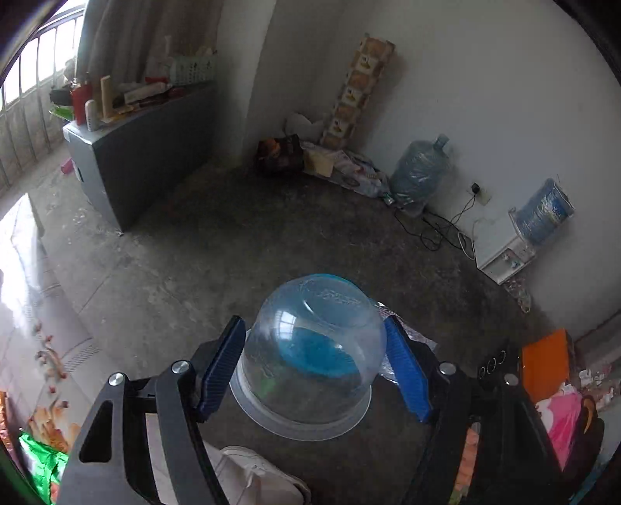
1. Is the spot at (371, 105) nearer than 60 inches to the camera or not?
Yes
2. What's the length of the vector from the spot at (445, 91) to the spot at (270, 204)?
Around 43.7 inches
3. At what distance from the camera does the spot at (468, 272) appear?
Around 46.4 inches
4. distance the spot at (360, 147) and the spot at (371, 105)
Around 11.1 inches
5. Work out whether the spot at (270, 204) or the spot at (360, 147) is the more distant one.
The spot at (360, 147)
6. What's the z-distance of the spot at (445, 91) from the camera?
Around 34.6 inches
